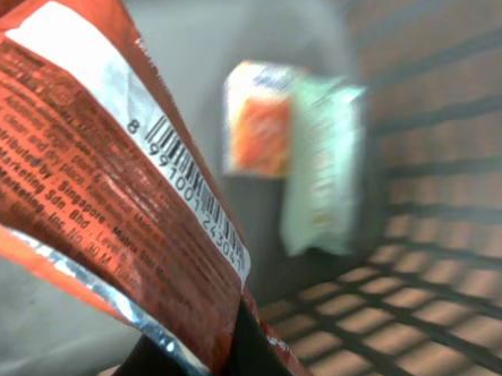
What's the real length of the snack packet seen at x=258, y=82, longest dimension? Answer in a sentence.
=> From one end to the other, the snack packet seen at x=258, y=82 is roughly 0.075 metres.
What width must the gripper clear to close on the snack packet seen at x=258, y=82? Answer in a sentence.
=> The snack packet seen at x=258, y=82 is approximately 0.045 metres in width.
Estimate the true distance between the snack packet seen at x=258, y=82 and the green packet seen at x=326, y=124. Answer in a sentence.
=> The distance from the snack packet seen at x=258, y=82 to the green packet seen at x=326, y=124 is 0.055 metres.
